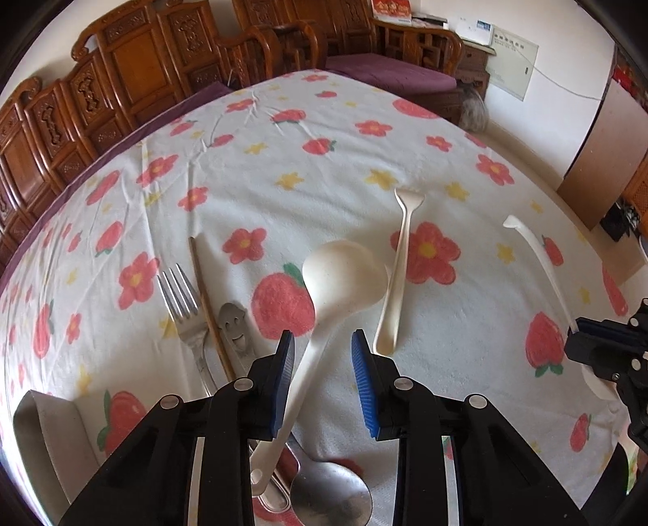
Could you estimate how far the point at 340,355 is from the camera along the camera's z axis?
0.468 feet

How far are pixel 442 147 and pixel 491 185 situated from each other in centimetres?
7.5

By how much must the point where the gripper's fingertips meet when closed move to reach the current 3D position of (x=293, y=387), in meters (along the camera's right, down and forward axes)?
(-0.017, 0.031, 0.003)

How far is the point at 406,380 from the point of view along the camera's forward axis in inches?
3.13

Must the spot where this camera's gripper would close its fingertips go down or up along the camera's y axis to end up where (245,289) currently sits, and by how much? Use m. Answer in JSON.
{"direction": "up", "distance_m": 0.025}

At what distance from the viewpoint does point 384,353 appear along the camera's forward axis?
5.52 inches

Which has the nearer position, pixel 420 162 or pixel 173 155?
pixel 420 162

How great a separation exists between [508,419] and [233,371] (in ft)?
0.606

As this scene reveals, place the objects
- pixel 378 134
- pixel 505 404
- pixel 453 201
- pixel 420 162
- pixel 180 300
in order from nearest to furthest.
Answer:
pixel 505 404 → pixel 180 300 → pixel 453 201 → pixel 420 162 → pixel 378 134

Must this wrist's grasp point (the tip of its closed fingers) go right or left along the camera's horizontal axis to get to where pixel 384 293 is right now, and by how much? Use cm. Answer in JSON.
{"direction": "right", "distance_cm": 3.8}

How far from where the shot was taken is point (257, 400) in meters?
0.074

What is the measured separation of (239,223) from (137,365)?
0.470ft

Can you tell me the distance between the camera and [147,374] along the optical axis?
13.8cm

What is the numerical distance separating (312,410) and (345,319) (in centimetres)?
5.9

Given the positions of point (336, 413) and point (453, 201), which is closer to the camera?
point (336, 413)

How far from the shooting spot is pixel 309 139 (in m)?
0.254

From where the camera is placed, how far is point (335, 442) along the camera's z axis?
11.7 centimetres

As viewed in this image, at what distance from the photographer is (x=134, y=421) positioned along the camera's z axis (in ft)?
0.391

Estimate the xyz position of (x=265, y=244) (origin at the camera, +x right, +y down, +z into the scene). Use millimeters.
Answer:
(-44, -23, 184)

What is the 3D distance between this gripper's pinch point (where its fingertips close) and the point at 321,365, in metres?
0.021

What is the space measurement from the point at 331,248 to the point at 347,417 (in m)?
0.101

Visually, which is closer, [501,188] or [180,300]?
[180,300]

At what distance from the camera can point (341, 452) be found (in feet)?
0.375

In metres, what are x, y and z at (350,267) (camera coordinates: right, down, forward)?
(0.015, -0.004, 0.139)

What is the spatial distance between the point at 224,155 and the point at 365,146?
162 millimetres

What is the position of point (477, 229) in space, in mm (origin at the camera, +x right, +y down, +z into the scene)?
(132, -40, 182)

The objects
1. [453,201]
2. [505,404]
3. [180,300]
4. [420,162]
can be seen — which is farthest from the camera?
[420,162]
